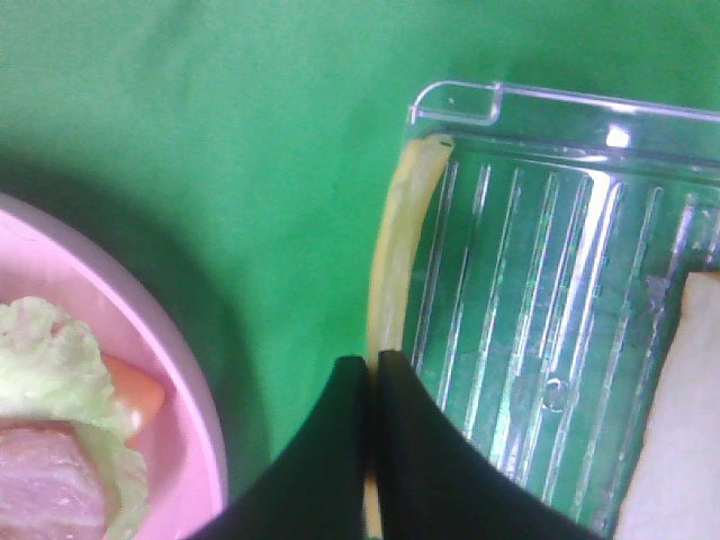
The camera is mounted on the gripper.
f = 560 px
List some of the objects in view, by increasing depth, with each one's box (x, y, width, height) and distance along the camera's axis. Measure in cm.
white bread slice: [614, 273, 106, 267]; 17.8 cm
pink meat slice: [0, 422, 106, 118]; 18.0 cm
clear plastic tray: [404, 81, 316, 455]; 19.1 cm
pink bowl: [0, 194, 227, 346]; 20.4 cm

